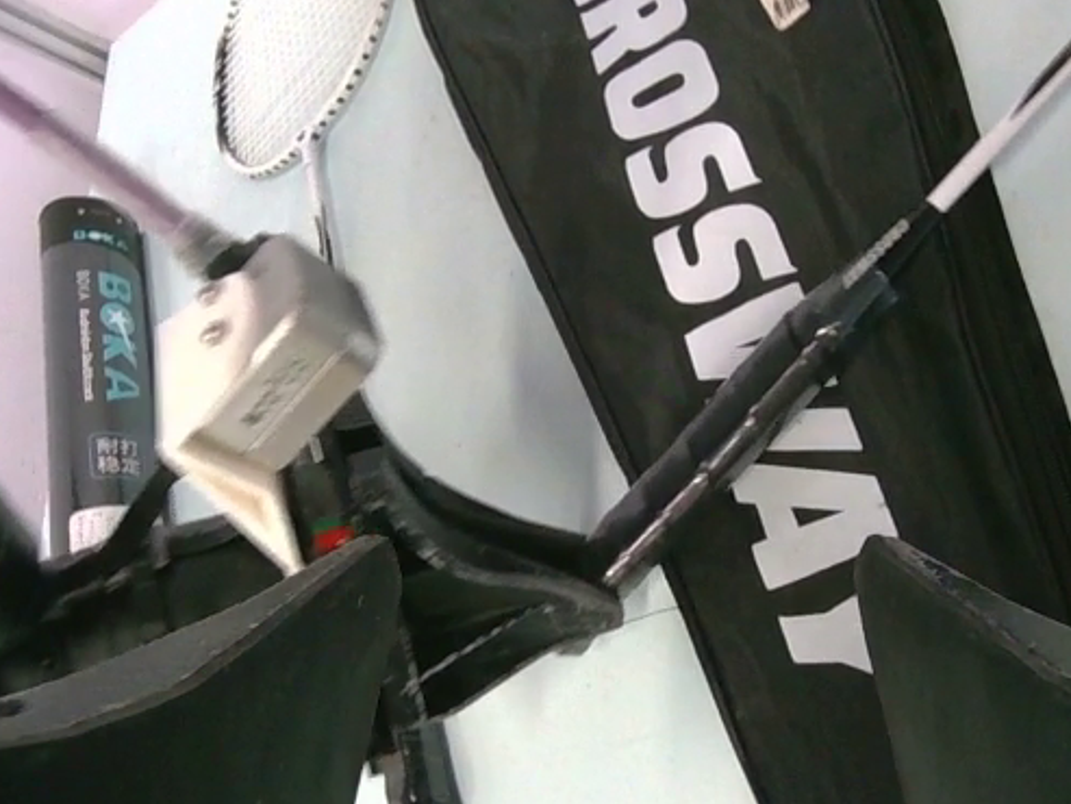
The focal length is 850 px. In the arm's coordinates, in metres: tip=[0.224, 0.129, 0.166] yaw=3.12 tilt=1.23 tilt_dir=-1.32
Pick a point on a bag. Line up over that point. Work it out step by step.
Bag: pixel (702, 118)
Going straight down, the gripper lands at: (924, 606)
Offset right in the picture ≈ -0.067 m
Offset up in the picture ≈ 0.198 m
Picture right, in the arm's axes = (cos(yaw), sin(yaw)) = (cos(3.12), sin(3.12)) = (-1.000, 0.022)
Picture up, in the arm's axes = (-sin(yaw), cos(yaw)) = (-0.022, -1.000)
Move = offset right × picture right + offset up × picture up = -0.067 × (-1.000, 0.022) + 0.198 × (-0.022, -1.000) = (0.063, -0.199) m
New position = tip + move = (0.224, 0.129) + (0.063, -0.199) = (0.287, -0.070) m
Distance to move = √(0.063² + (-0.199)²) = 0.209 m
Lined up before moving (within 0.02 m)? 0.209 ≥ 0.02, so no
